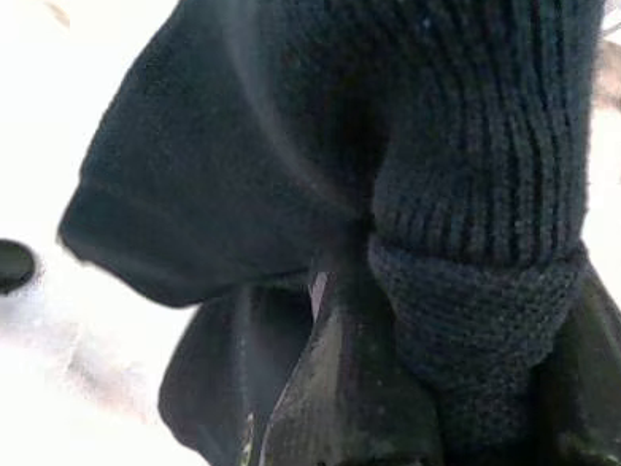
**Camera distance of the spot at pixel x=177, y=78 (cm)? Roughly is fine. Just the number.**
12

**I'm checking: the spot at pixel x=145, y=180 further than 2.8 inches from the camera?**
Yes.

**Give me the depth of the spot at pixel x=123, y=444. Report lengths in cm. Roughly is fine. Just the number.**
78

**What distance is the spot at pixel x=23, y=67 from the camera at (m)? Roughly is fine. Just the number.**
0.88

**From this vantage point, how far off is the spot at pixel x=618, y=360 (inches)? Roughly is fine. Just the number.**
2

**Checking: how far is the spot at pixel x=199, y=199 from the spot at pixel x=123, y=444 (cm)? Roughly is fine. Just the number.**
72

